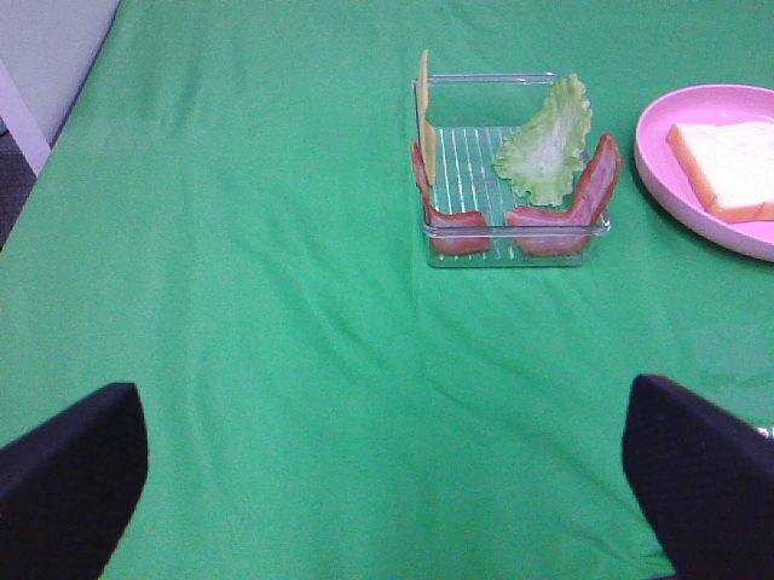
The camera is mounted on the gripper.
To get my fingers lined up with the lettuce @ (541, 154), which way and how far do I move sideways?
right by 14.2 cm
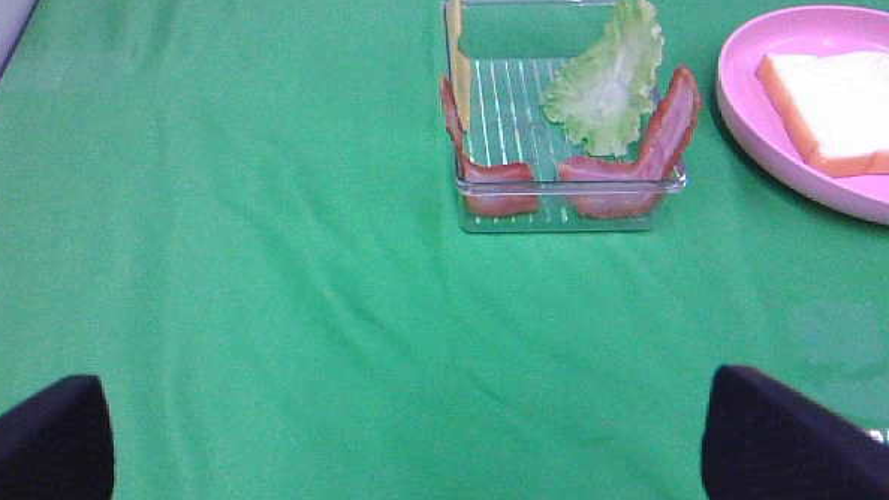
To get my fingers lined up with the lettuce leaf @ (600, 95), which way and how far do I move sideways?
right by 14.2 cm
